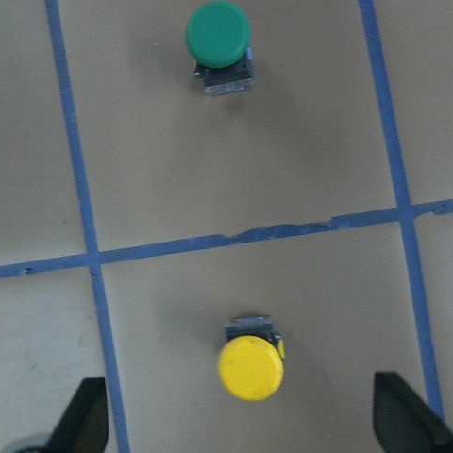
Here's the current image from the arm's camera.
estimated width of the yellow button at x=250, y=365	3.7 centimetres
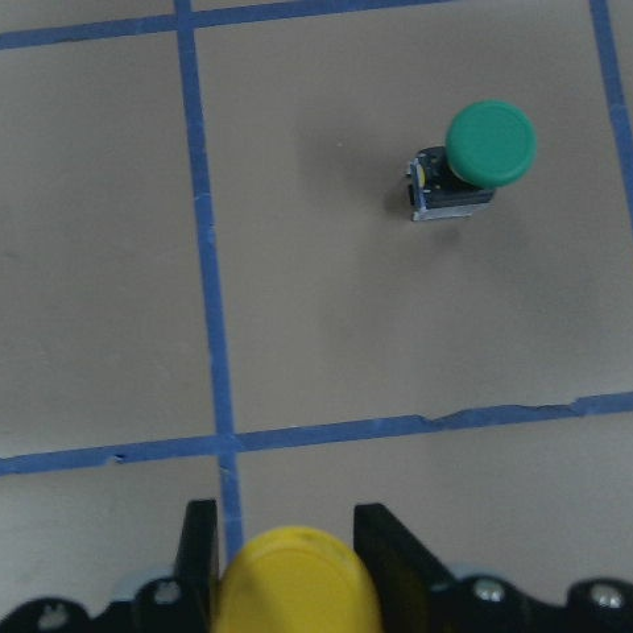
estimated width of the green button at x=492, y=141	3.7 centimetres
